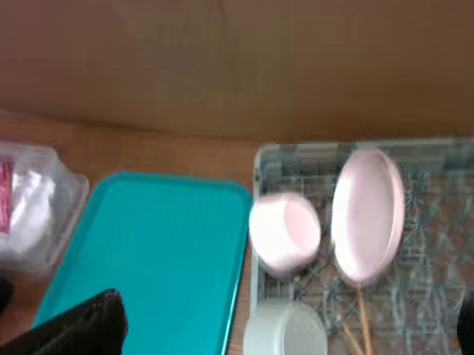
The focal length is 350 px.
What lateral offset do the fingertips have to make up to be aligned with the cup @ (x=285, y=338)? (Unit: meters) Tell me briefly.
Around 0.007 m to the left.
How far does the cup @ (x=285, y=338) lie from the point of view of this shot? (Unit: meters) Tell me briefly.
Depth: 0.405 m.
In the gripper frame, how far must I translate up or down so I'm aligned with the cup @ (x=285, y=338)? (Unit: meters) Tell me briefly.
Around 0.263 m down, I think.
